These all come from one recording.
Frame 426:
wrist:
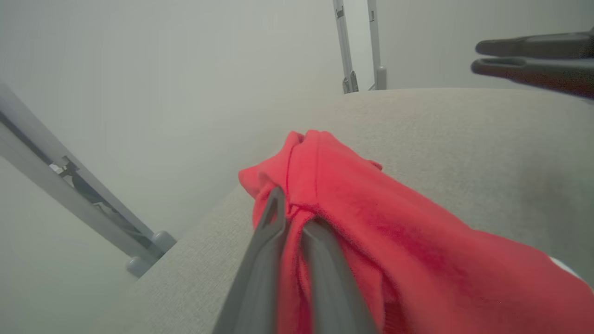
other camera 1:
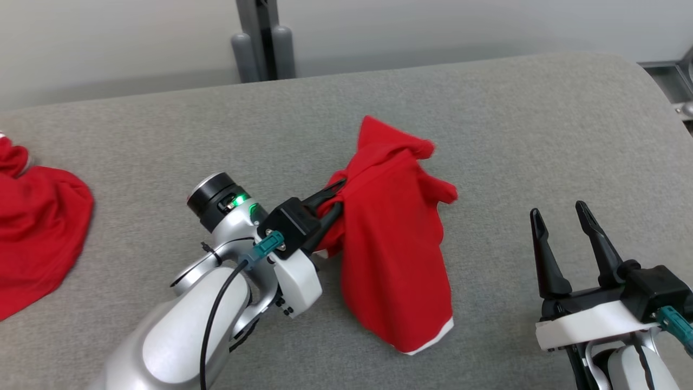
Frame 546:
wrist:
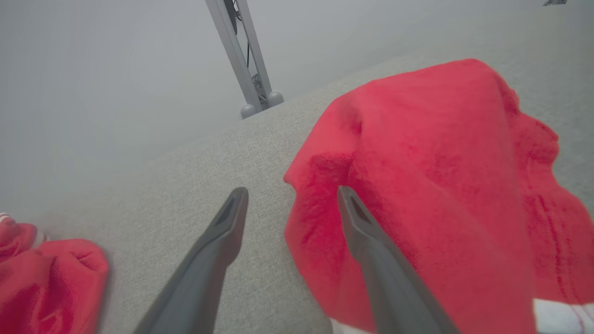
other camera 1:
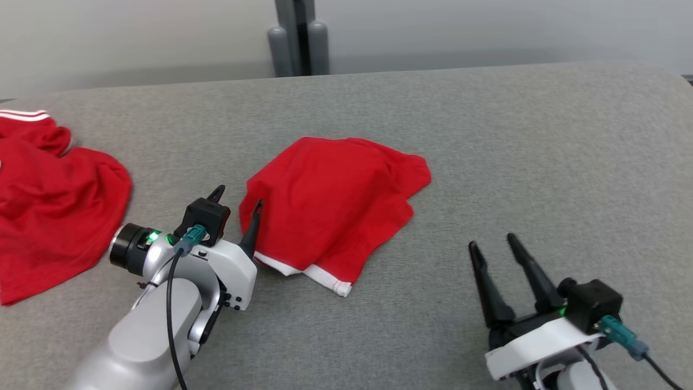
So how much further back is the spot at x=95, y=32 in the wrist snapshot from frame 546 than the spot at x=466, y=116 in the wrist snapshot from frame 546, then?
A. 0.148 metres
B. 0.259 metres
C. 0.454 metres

B

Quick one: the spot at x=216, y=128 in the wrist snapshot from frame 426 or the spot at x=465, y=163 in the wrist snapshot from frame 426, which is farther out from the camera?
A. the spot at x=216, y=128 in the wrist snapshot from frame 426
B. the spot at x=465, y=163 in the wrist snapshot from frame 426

A

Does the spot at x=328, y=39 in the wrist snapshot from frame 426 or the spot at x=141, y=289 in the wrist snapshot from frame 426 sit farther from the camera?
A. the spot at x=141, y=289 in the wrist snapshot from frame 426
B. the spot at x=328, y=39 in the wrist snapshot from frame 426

B

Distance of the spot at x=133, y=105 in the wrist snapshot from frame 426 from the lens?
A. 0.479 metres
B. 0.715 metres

A

